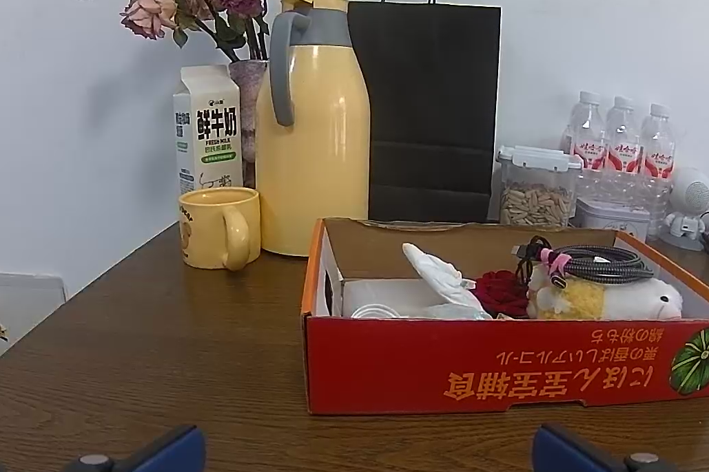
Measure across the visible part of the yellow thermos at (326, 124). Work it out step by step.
Actual span ≈ 13.4 cm
Edges: (255, 124), (369, 124)
Span in the image = 369 - 255 = 114 px
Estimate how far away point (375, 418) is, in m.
0.325
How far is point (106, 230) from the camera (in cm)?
88.8
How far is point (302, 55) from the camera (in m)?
0.524
